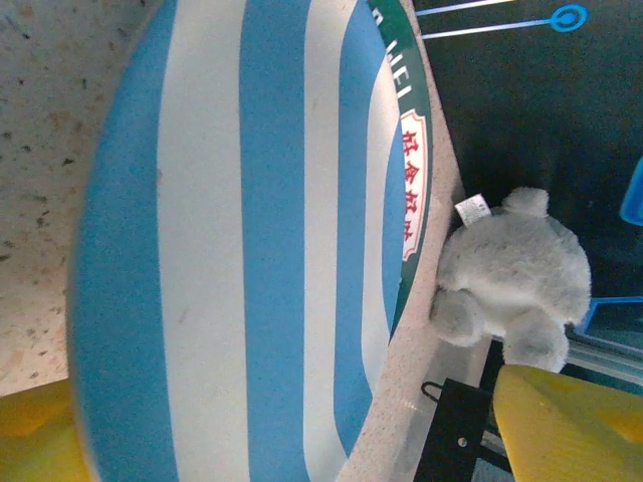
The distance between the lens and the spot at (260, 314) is 136 millimeters.
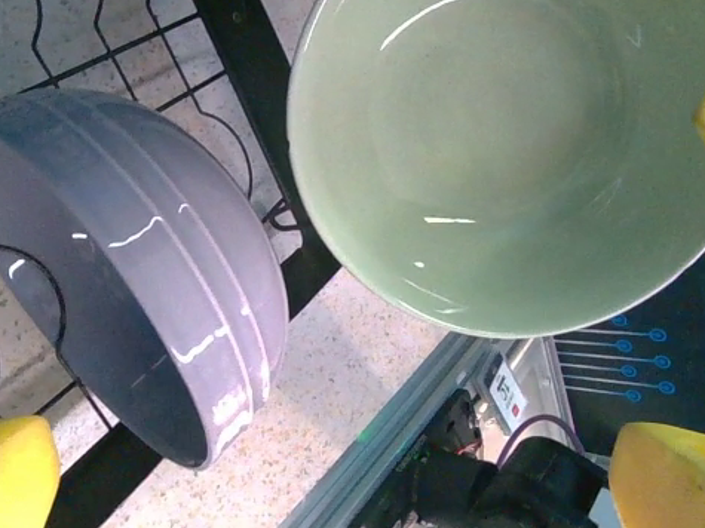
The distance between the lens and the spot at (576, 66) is 214 millimeters.
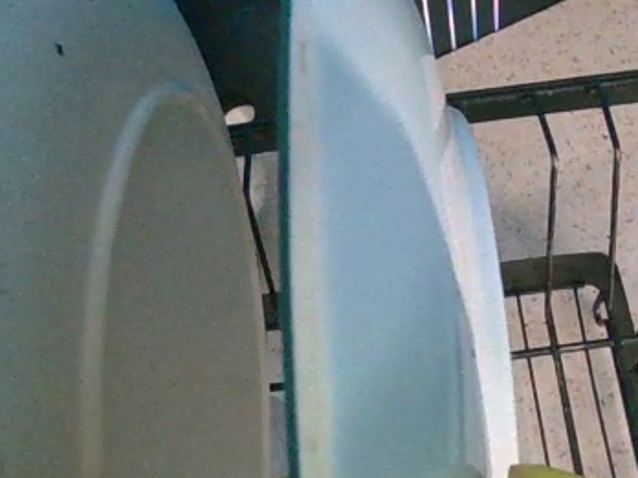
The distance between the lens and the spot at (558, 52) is 521 millimeters.
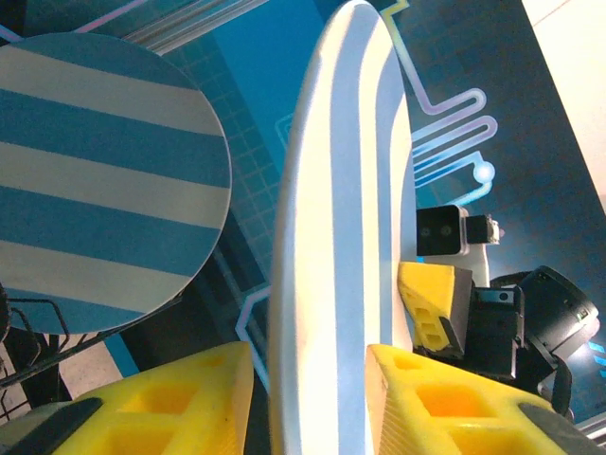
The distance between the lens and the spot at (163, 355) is 717 millimeters.
